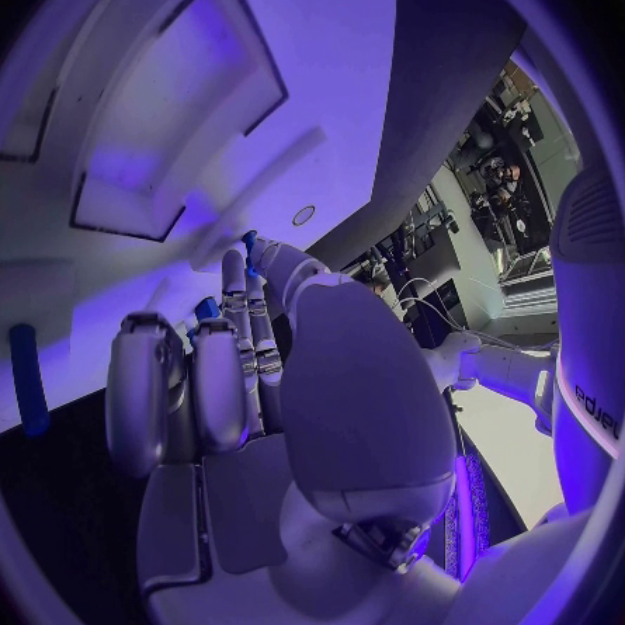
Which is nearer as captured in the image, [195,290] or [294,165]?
[294,165]

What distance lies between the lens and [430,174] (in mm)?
289

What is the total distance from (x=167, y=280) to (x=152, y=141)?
0.100 metres

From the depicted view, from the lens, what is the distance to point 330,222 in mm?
230

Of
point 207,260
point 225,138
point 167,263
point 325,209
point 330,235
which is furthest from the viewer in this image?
point 330,235

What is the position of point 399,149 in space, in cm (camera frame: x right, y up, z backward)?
(9.5, 13.9, -16.4)

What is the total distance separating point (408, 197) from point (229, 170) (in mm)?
396

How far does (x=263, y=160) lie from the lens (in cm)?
8.8

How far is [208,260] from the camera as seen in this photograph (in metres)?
0.125

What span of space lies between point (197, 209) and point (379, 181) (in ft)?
0.702

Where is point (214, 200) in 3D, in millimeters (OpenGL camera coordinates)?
(-53, 50, -89)

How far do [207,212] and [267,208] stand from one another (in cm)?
4.2

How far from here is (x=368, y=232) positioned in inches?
16.82

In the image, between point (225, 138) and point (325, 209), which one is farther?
point (325, 209)

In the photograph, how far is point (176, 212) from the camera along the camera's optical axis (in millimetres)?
59

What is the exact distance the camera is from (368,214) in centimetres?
30.5

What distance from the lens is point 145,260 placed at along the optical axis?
8.4cm

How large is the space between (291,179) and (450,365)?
1.505 ft

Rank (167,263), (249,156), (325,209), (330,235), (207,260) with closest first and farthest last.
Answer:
(249,156)
(167,263)
(207,260)
(325,209)
(330,235)

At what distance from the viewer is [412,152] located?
184mm

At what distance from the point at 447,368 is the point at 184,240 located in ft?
1.628

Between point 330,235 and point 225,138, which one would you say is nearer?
point 225,138

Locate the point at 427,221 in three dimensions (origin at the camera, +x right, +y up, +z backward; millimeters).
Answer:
(938, 593, -1323)
